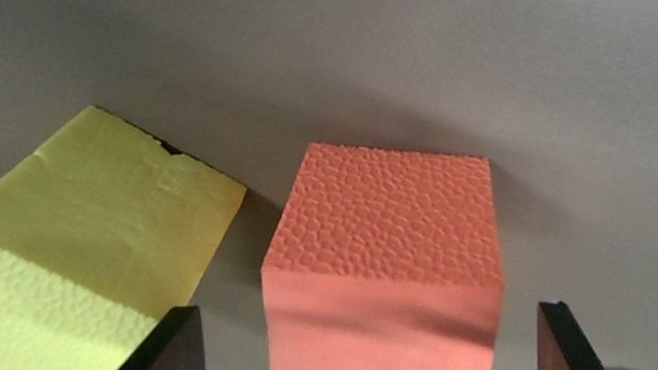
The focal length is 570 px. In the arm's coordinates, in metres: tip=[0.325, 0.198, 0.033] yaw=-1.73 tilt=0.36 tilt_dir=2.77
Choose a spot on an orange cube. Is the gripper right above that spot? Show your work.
Orange cube: at (384, 289)
Going straight down, the gripper lands at: (371, 310)
Offset right in the picture: about 0.007 m
Offset up in the picture: about 0.028 m
Picture right, in the arm's axes = (cos(yaw), sin(yaw)) = (cos(-1.73), sin(-1.73)) = (-0.159, -0.987)
Picture up, in the arm's axes = (-sin(yaw), cos(yaw)) = (0.987, -0.159)
Move = offset right * picture right + offset up * picture up = 0.007 * (-0.159, -0.987) + 0.028 * (0.987, -0.159) = (0.027, -0.011) m
Target = tip + move = (0.325, 0.198) + (0.027, -0.011) = (0.352, 0.187) m
Length of the move = sqrt(0.027^2 + (-0.011)^2) = 0.029 m
Lined up (within 0.02 m)? 0.029 >= 0.02, so no
